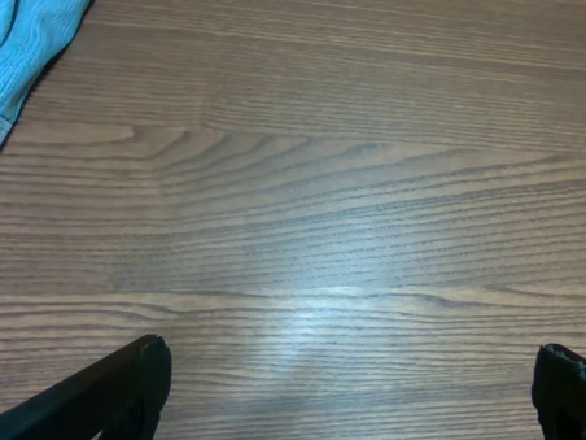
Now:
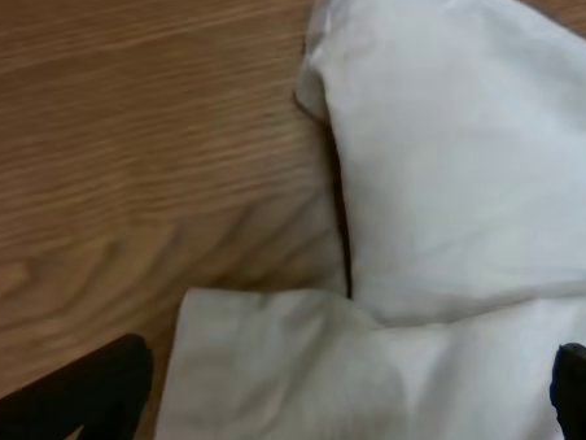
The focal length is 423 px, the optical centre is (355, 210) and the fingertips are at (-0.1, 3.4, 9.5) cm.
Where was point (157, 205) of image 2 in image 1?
[218, 120]
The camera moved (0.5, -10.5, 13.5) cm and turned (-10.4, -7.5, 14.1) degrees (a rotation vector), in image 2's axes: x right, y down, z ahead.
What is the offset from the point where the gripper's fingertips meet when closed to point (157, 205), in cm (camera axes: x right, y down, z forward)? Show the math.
In image 1: (218, 120)
Lens distortion: small
Without the rotation = (218, 120) rotated by (10.4, 7.5, -14.1) degrees = (244, 72)
Disparity in y = 72 - 205 = -133 px
Pixels from centre = 72 - 210 = -138 px
Depth = (focal length * move down - pixels from centre * move ahead) / disparity = (423 * (-10.5) - (-138) * 13.5) / (-133) = (-4441.5 - (-1863)) / (-133) = -2578.5 / (-133) = 19.4 cm
Right of the camera = (x - centre x) * depth / focal length = (157 - 355) * 19.4 / 423 = -9.1 cm
Down from the camera = (y - centre y) * depth / focal length = (205 - 210) * 19.4 / 423 = -0.2 cm
Offset = (right, down, depth) - fingertips = (-9.1, -0.2, 19.4) - (-0.1, 3.4, 9.5) = (-9.0, -3.6, 9.9) cm
If I closed now, would that point be between the fingertips? no
